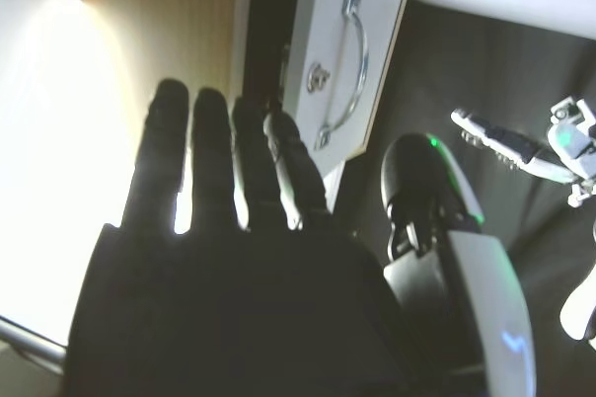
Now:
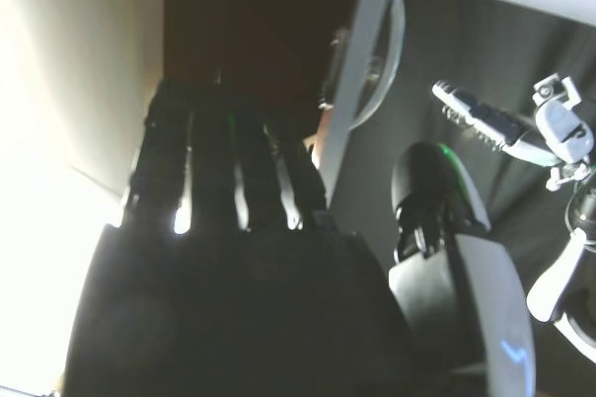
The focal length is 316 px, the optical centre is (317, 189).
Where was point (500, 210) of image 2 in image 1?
[534, 230]
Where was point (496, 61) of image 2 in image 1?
[524, 84]
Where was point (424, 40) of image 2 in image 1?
[452, 66]
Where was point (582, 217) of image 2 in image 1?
out of view
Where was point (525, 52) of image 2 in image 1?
[552, 75]
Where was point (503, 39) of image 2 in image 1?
[530, 62]
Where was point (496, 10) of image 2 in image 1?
[522, 36]
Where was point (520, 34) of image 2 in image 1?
[546, 57]
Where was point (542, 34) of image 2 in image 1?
[568, 57]
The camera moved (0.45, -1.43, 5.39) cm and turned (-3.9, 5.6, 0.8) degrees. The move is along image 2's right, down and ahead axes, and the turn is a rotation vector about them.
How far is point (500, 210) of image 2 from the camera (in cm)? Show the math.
Same point in image 1: (534, 230)
Lens distortion: too large to triangulate
Depth by eye ≈ 97.9 cm
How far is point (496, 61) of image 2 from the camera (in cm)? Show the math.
Same point in image 1: (524, 84)
Lens distortion: too large to triangulate
Depth by eye ≈ 79.8 cm
